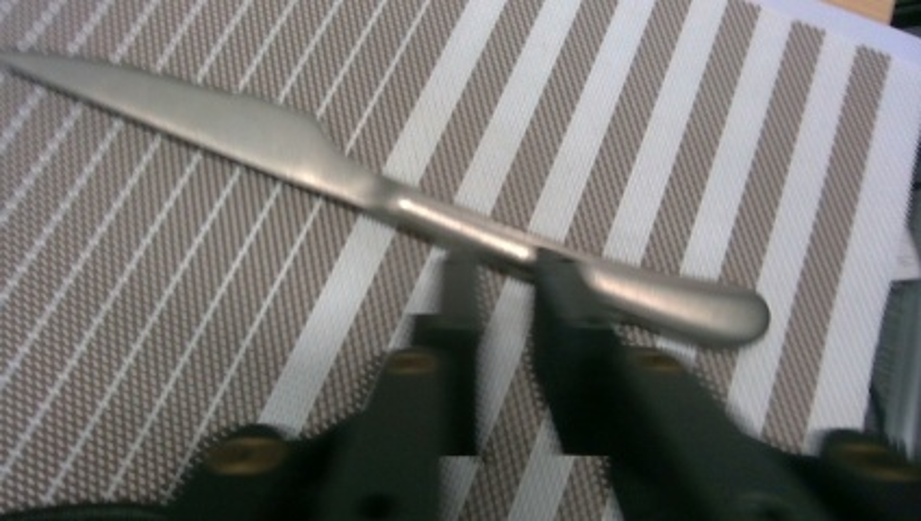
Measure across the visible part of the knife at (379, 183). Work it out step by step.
True size ≈ 21.8 cm
Edge pixels: (50, 54), (759, 334)
Size in pixels = √((759 - 50)² + (334 - 54)²) = 762 px
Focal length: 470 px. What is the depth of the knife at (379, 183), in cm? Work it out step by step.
Distance from the camera = focal length · true size / size in pixels = 470 · 21.8 / 762 = 13.4 cm
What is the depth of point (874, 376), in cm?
13.1
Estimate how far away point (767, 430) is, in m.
0.13
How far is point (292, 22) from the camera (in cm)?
14.7
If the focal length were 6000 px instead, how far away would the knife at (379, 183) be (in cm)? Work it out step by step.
Distance from the camera = focal length · true size / size in pixels = 6000 · 21.8 / 762 = 171.7 cm
